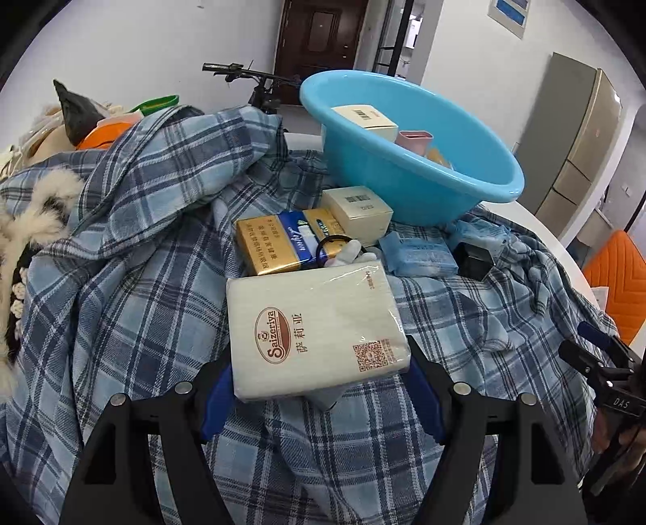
How much extra depth does the pink cup at (414, 141) have over the gold-and-blue box at (282, 242), in centimetres? Leave out the unit. 6.5
The blue tissue packet at (418, 254) and the spot at pixel (320, 271): which one is nearer to the camera? spot at pixel (320, 271)
Give me the direct distance from the blue basin at (424, 190) to the cream box at (367, 117). In centimetres, please. Leave out the unit. 10.0
Depth order question: does the cream box at (367, 117) come after the cream napkin pack at (315, 331) going away from the camera? (yes/no) yes
How far off is the black box at (476, 258) from whoever took this picture, in centimetres? Leave out the unit. 22.8
Tell me the distance from the viewpoint to the blue basin at (424, 190). In centimetres, please. Leave out the unit. 21.6
Estimate the distance that separates the black box at (476, 258) and the cream napkin pack at (315, 331). In centimetres, please. Leave out the unit. 21.3
